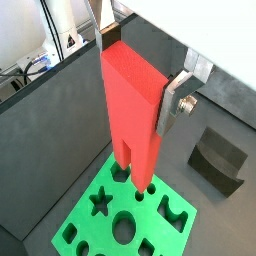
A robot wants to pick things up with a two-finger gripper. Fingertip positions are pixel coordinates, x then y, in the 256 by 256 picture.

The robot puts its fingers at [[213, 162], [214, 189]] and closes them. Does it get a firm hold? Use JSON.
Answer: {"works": true}

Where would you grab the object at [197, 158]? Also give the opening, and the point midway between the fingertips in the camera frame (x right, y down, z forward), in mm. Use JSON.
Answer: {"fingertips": [[211, 186], [219, 167]], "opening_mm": 53, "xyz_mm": [238, 93, 406]}

